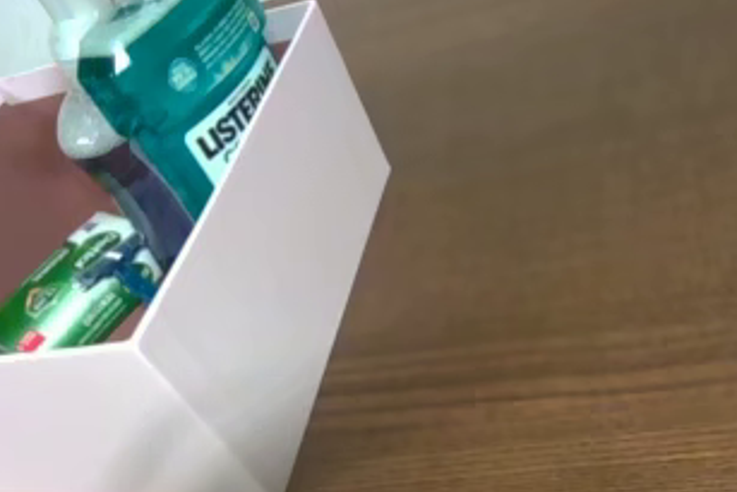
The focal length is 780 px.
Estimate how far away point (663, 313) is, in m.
0.283
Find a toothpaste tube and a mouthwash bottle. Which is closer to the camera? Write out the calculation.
Toothpaste tube: pixel (70, 303), depth ~ 36.3 cm
Mouthwash bottle: pixel (178, 68), depth ~ 26.6 cm
Depths: 26.6 < 36.3
Answer: mouthwash bottle
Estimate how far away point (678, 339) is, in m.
0.273
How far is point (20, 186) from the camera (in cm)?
40.6
